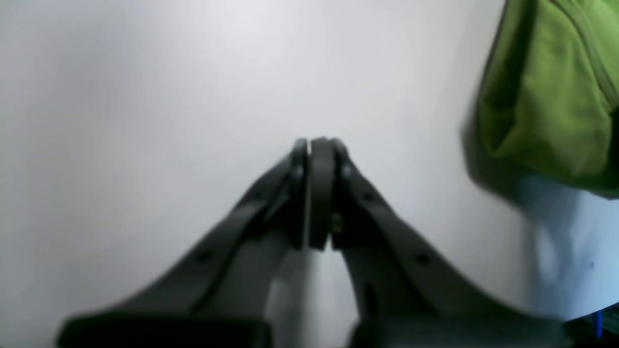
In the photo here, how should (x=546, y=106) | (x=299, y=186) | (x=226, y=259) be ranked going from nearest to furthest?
(x=226, y=259) < (x=299, y=186) < (x=546, y=106)

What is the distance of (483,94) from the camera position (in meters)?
0.165

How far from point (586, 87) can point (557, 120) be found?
0.101 feet

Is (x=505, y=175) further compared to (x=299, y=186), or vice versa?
(x=505, y=175)

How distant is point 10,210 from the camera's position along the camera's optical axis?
9.6 centimetres

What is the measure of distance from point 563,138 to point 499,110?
39 millimetres

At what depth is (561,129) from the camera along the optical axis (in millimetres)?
156

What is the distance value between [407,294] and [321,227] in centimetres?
4.6

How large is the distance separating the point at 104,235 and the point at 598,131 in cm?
27.4

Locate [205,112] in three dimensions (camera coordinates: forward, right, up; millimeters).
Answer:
(115, -48, 28)

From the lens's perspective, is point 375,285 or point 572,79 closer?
point 375,285

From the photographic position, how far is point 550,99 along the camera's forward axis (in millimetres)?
155

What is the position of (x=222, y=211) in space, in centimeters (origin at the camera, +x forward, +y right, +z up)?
(12.2, -4.3, -1.6)

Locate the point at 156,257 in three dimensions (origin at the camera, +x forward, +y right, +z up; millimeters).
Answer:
(114, -69, -35)

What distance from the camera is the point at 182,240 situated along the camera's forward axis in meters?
0.117

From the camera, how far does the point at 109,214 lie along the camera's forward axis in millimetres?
107

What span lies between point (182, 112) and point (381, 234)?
0.096 metres

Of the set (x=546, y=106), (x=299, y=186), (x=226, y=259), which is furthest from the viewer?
(x=546, y=106)

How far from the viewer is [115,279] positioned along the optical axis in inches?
4.33

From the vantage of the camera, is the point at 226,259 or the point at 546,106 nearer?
the point at 226,259

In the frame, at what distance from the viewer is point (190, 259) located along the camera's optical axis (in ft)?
0.200

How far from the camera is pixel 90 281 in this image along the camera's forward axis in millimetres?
107
